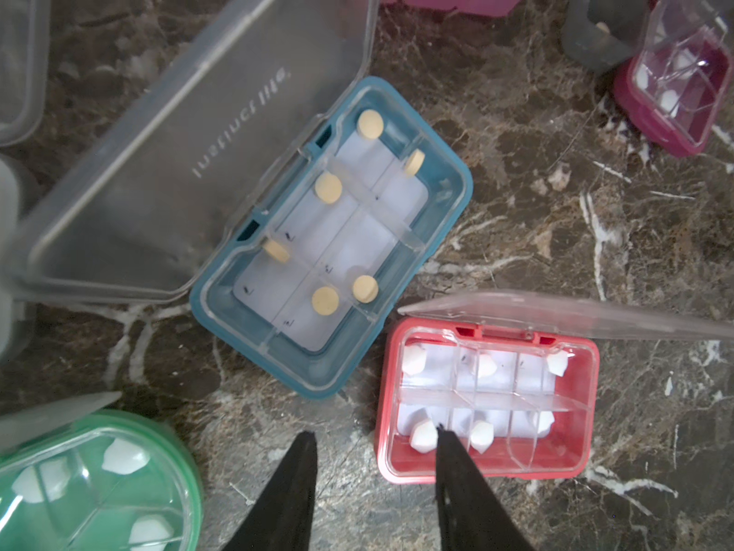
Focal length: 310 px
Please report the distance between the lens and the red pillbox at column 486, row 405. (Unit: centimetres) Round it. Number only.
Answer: 15
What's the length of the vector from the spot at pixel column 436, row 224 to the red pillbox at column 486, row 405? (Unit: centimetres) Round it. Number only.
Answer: 9
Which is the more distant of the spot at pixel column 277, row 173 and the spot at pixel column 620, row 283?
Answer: spot at pixel column 620, row 283
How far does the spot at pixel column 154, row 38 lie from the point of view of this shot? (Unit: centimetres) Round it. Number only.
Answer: 12
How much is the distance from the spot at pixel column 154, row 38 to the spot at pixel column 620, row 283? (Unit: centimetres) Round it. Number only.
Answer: 26
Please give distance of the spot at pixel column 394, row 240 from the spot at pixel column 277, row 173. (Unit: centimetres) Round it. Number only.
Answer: 6
